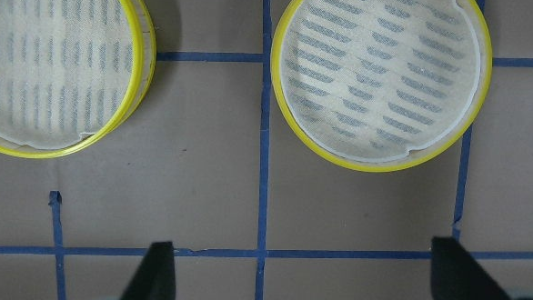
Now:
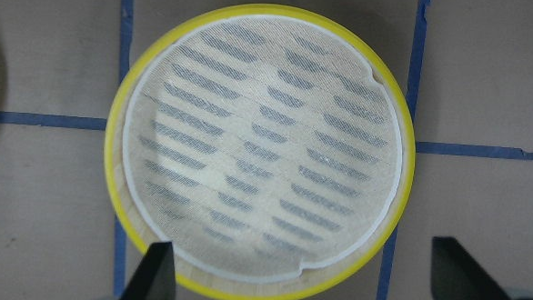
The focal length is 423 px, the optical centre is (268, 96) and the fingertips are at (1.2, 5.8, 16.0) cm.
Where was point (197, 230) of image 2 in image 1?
[328, 129]
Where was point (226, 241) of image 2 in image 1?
[350, 136]
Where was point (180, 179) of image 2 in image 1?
[315, 91]
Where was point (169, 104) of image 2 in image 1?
[307, 35]
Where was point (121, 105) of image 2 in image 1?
[278, 36]
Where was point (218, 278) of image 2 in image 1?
[349, 159]
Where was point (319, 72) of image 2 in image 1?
[415, 4]
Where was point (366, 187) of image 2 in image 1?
[452, 89]
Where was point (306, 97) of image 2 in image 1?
[405, 24]
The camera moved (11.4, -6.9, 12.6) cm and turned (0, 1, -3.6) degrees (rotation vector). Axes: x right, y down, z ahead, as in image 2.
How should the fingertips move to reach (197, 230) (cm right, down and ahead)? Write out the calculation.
Match in image 1: (328, 129)
Lens distortion: small
Without the rotation = (328, 129) rotated by (0, -1, 3.6) degrees = (318, 132)
Parallax in x = 318 - 197 = 121 px
Pixels from centre = 318 - 268 = 50 px
Depth = (focal length · move right - pixels from centre · move ahead) / parallax = (423 · 11.4 - 50 · 12.6) / 121 = (4822.2 - 630) / 121 = 4192.2 / 121 = 34.6 cm
Right of the camera = (x - centre x) · depth / focal length = (197 - 268) · 34.6 / 423 = -5.8 cm
Down from the camera = (y - centre y) · depth / focal length = (230 - 96) · 34.6 / 423 = 11.0 cm
Offset = (right, down, depth) - fingertips = (-5.8, 11.0, 34.6) - (1.2, 5.8, 16.0) = (-7.0, 5.2, 18.6) cm
Between the fingers? no
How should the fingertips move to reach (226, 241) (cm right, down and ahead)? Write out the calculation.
Match in image 1: (350, 136)
Lens distortion: small
Without the rotation = (350, 136) rotated by (0, -1, 3.6) degrees = (340, 141)
Parallax in x = 340 - 226 = 114 px
Pixels from centre = 340 - 268 = 72 px
Depth = (focal length · move right - pixels from centre · move ahead) / parallax = (423 · 11.4 - 72 · 12.6) / 114 = (4822.2 - 907.2) / 114 = 3915 / 114 = 34.3 cm
Right of the camera = (x - centre x) · depth / focal length = (226 - 268) · 34.3 / 423 = -3.4 cm
Down from the camera = (y - centre y) · depth / focal length = (241 - 96) · 34.3 / 423 = 11.8 cm
Offset = (right, down, depth) - fingertips = (-3.4, 11.8, 34.3) - (1.2, 5.8, 16.0) = (-4.6, 6.0, 18.3) cm
Between the fingers? no
